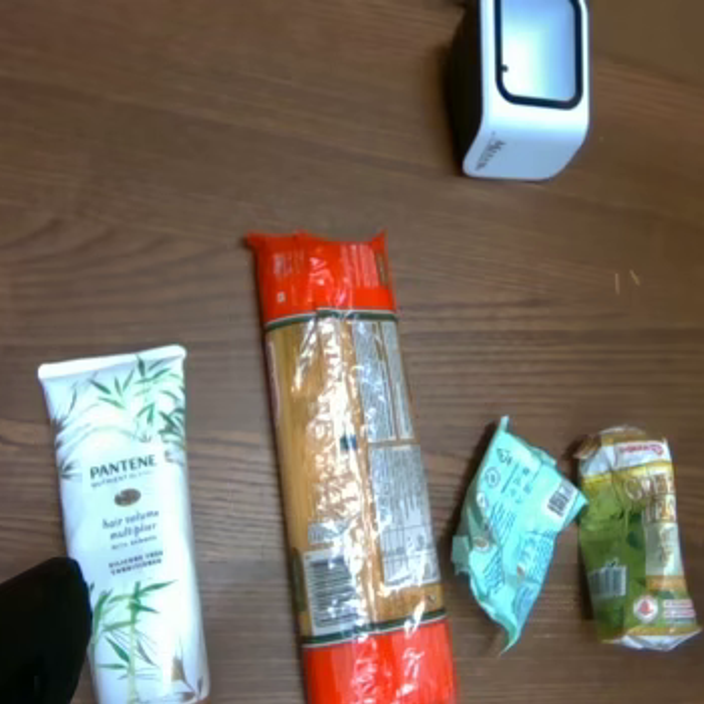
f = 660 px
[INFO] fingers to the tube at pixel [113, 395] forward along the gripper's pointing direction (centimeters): 23.9
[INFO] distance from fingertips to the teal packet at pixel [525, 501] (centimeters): 33.2
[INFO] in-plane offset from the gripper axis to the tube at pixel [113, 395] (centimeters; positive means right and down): (-16.8, 9.9)
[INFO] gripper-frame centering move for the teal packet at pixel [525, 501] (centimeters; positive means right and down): (6.6, 18.9)
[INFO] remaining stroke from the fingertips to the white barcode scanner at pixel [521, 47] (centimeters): 43.3
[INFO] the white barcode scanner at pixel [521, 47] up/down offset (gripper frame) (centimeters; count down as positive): -7.1
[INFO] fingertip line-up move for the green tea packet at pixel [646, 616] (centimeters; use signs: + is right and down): (13.5, 23.5)
